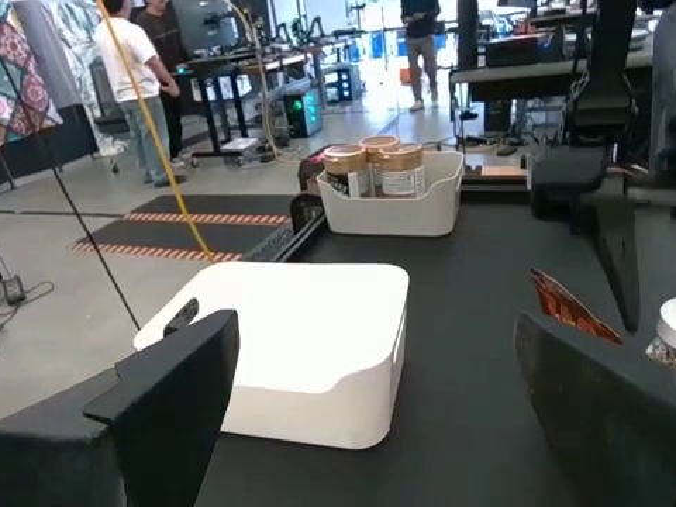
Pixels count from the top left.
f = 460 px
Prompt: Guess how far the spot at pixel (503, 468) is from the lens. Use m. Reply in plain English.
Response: The spot at pixel (503, 468) is at a depth of 0.298 m.

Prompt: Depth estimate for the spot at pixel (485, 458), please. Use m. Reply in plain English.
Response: The estimated depth of the spot at pixel (485, 458) from the camera is 0.306 m.

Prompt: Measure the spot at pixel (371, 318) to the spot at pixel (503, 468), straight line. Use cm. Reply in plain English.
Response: The spot at pixel (371, 318) and the spot at pixel (503, 468) sit about 14.9 cm from each other.

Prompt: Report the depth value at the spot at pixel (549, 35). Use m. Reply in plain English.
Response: The distance from the camera to the spot at pixel (549, 35) is 0.973 m.

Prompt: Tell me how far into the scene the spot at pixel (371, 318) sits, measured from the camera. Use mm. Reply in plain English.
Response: The range from the camera to the spot at pixel (371, 318) is 389 mm.

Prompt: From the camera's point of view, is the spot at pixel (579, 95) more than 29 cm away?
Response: yes

